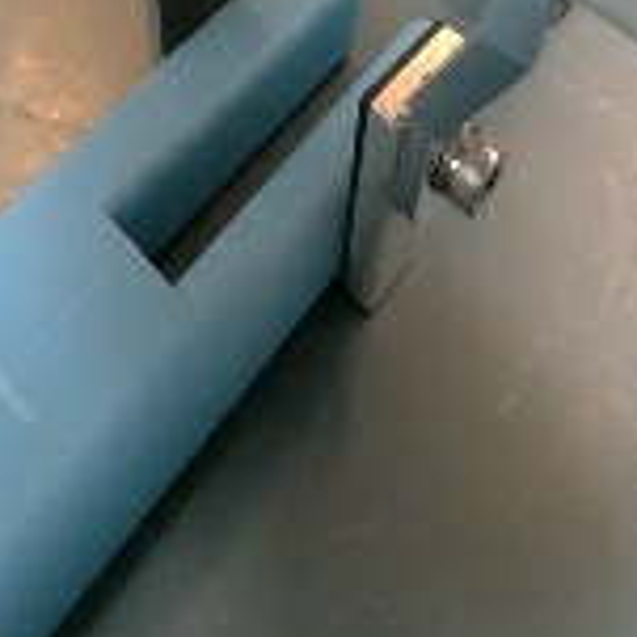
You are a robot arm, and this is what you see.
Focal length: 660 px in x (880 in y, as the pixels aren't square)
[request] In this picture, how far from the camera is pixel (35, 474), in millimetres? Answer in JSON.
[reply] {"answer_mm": 104}
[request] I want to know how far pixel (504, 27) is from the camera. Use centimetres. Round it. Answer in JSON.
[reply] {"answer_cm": 11}
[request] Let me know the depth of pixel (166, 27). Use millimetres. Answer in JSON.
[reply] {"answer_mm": 151}
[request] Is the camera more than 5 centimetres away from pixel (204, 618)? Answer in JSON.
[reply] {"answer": true}
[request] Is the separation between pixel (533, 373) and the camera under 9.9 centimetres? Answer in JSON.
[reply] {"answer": false}
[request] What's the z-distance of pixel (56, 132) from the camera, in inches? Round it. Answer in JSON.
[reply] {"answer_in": 6}
